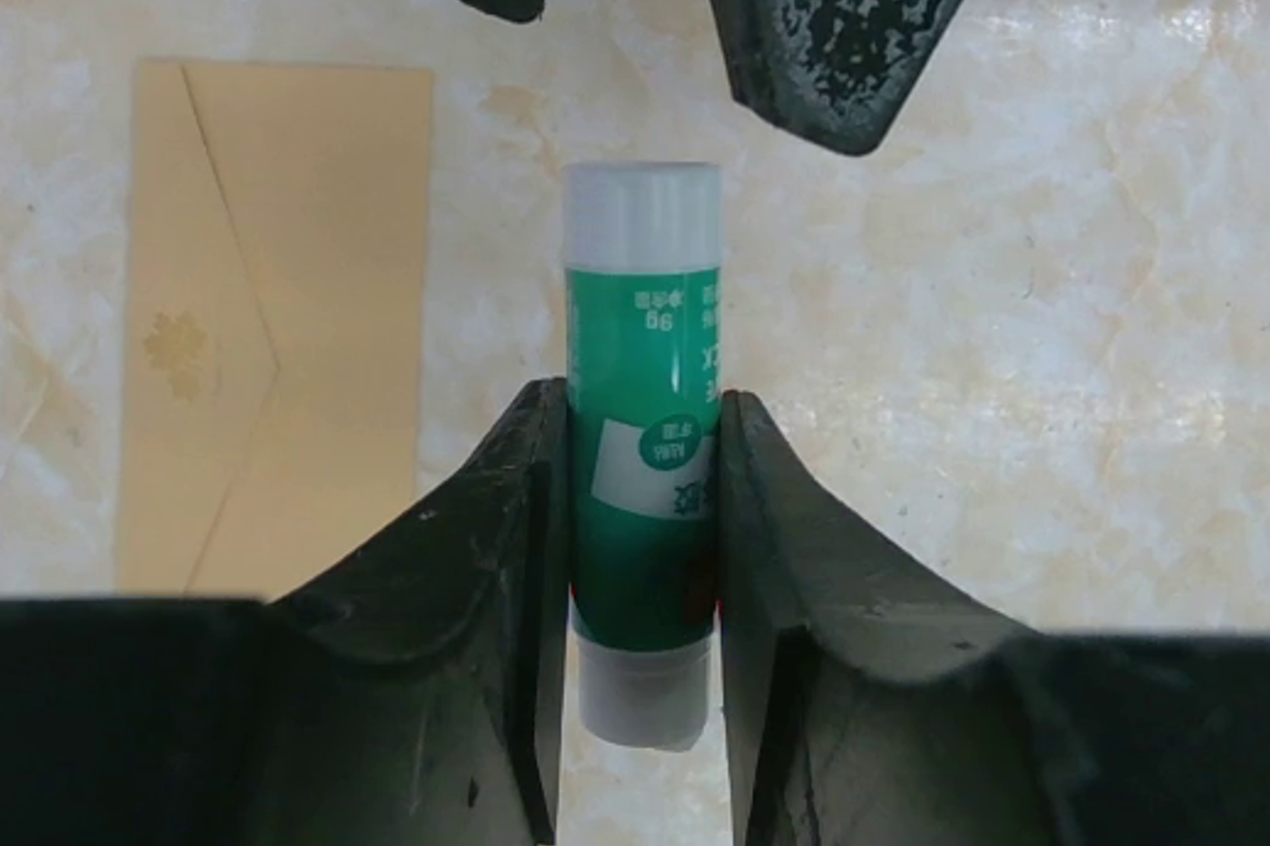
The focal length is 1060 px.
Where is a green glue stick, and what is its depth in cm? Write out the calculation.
Position in the image: (643, 256)
Edges: (643, 165), (643, 746)
Apparent size = 746 − 165 = 581 px
Physical size ≈ 7.3 cm
Distance = focal length × physical size ÷ apparent size = 1060 × 7.3 ÷ 581 = 13.3 cm
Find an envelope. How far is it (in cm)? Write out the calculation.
Position in the image: (283, 153)
Edges: (125, 326), (419, 337)
Apparent size = √((419 − 125)² + (337 − 326)²) = 294 px
Physical size ≈ 11.1 cm
Distance = focal length × physical size ÷ apparent size = 1060 × 11.1 ÷ 294 = 40.0 cm
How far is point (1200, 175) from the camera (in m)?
0.363
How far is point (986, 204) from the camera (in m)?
0.369
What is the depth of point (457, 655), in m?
0.063
